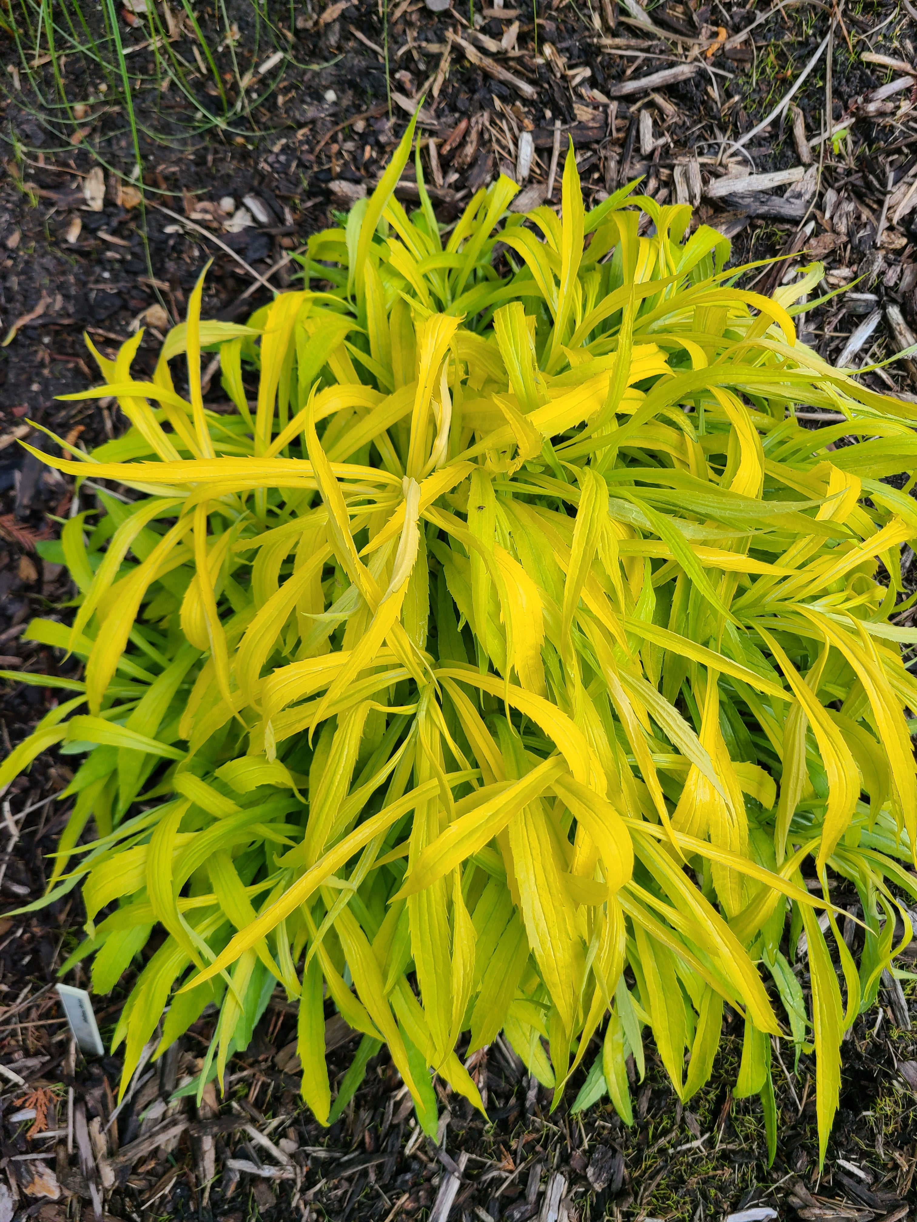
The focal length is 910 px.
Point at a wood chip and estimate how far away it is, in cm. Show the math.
Position in the image: (753, 182)
Edge pixels: (704, 192), (805, 172)
Span in the image = sqrt((805 - 704)**2 + (192 - 172)**2) = 103 px
True span ~ 6.2 cm
Depth = focal length * true span / span in the image = 910 * 6.2 / 103 = 54.8 cm
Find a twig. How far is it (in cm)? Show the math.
Position in the image: (654, 81)
Edge pixels: (608, 94), (702, 65)
Span in the image = sqrt((702 - 608)**2 + (94 - 65)**2) = 98 px
True span ~ 6.0 cm
Depth = focal length * true span / span in the image = 910 * 6.0 / 98 = 55.7 cm
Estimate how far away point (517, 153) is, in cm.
54.6
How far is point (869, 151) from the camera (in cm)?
56.5
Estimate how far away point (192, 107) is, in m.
0.526
